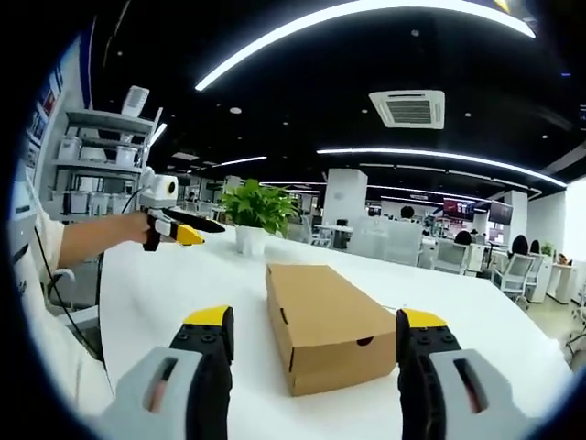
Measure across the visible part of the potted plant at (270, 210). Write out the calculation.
Real size: about 27.4 cm
Endpoints: (234, 224), (292, 203)
Apparent size = sqrt((292 - 234)^2 + (224 - 203)^2) = 62 px
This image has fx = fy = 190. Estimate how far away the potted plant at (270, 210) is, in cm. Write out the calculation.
Distance from the camera = focal length * real size / apparent size = 190 * 27.4 / 62 = 84.0 cm
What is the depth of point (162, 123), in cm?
289.1
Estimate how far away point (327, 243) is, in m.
3.292
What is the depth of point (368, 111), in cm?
244.0
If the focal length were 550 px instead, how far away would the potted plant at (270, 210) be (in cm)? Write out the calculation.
Distance from the camera = focal length * real size / apparent size = 550 * 27.4 / 62 = 243.1 cm
